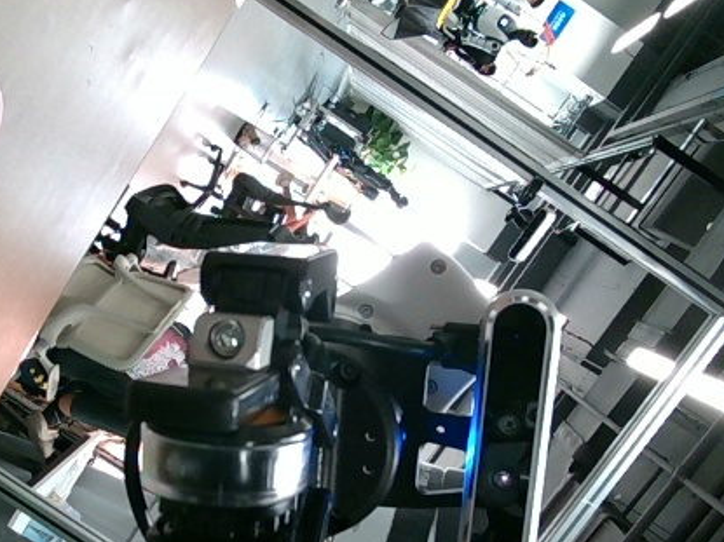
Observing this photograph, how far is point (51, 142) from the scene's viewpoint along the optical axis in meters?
1.01

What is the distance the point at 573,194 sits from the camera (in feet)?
4.68

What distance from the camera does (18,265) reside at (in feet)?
3.76

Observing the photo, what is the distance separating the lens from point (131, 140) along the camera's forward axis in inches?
52.05

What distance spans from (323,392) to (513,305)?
0.08 meters

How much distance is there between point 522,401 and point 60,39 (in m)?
0.83

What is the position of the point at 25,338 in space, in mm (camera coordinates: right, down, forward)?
(-721, 144, 1381)

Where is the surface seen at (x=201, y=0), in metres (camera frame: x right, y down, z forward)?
(-0.294, -0.490, 1.253)

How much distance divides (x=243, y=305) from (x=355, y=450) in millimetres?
98

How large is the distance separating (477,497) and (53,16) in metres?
0.82

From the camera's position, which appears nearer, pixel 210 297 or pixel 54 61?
pixel 210 297

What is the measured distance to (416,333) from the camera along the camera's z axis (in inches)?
13.41

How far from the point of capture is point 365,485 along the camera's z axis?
29.0 cm

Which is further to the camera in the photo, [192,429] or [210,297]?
[210,297]

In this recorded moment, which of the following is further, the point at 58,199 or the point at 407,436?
the point at 58,199

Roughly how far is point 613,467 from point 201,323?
1.41 meters

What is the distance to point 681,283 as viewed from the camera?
1.44 metres

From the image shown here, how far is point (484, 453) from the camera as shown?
26.6cm

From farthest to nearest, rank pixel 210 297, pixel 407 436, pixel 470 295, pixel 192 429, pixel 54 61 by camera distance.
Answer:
pixel 54 61
pixel 470 295
pixel 407 436
pixel 210 297
pixel 192 429

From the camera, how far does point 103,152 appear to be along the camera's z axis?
4.010ft

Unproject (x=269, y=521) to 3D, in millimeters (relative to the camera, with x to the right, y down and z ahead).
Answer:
(-29, 79, 205)

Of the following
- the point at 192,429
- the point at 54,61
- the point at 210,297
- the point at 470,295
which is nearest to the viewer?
the point at 192,429

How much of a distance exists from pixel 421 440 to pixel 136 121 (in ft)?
3.81
